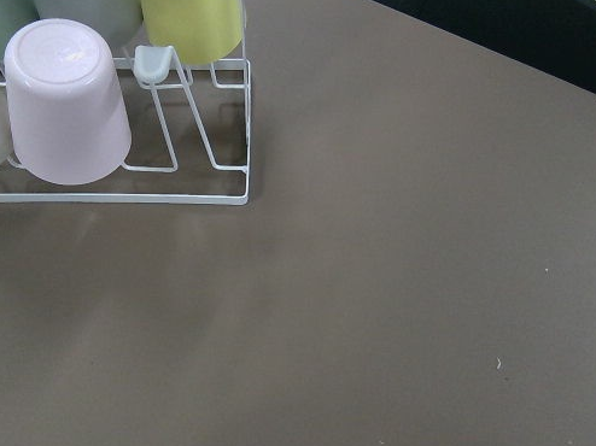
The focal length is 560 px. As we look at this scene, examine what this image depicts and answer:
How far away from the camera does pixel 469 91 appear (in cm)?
50.1

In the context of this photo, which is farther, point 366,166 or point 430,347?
point 366,166

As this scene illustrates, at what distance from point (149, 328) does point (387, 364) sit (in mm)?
177

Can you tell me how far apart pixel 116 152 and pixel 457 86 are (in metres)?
0.305

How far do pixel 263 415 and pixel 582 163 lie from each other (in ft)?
1.092

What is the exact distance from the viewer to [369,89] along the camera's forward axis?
494 mm

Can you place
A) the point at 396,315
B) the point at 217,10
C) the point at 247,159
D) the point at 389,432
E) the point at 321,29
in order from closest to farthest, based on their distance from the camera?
the point at 217,10 < the point at 389,432 < the point at 396,315 < the point at 247,159 < the point at 321,29

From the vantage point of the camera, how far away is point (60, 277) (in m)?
0.417

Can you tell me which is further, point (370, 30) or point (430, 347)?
point (370, 30)

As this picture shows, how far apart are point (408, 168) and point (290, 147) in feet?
0.326

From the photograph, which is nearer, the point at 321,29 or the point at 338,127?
the point at 338,127

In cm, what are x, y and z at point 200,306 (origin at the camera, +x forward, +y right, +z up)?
(41.7, -7.3, -6.3)

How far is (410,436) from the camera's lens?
397 millimetres

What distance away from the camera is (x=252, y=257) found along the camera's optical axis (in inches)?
17.09

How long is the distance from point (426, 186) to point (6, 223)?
0.337 m

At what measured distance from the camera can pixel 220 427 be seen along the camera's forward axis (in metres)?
0.389

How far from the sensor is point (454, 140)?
0.483 meters

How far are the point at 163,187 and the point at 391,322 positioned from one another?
0.207 metres

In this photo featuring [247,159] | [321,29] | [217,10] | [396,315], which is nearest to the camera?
[217,10]

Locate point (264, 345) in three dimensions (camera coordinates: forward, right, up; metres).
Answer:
(0.411, -0.024, -0.090)

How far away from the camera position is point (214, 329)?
0.413m

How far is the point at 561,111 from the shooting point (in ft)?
1.641

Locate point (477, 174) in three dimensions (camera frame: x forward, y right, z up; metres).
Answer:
(0.473, 0.148, 0.040)
